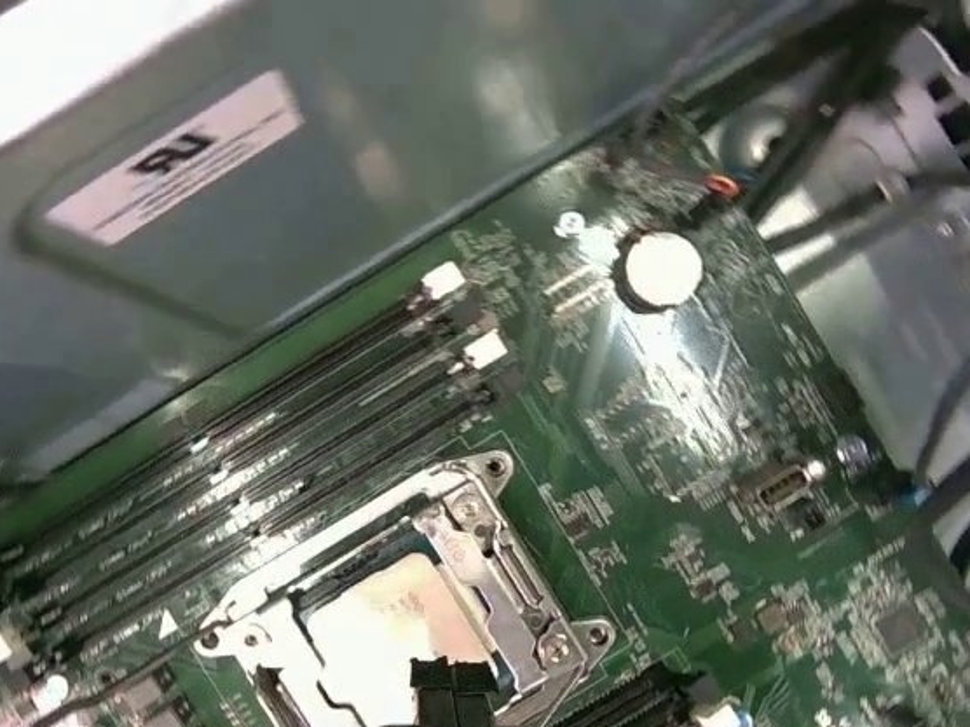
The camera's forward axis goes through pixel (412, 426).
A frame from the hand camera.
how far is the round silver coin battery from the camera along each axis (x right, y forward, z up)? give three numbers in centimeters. [6.8, 18.6, 4.4]
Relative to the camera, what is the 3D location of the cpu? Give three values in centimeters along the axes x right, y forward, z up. [-0.9, 18.8, -5.5]
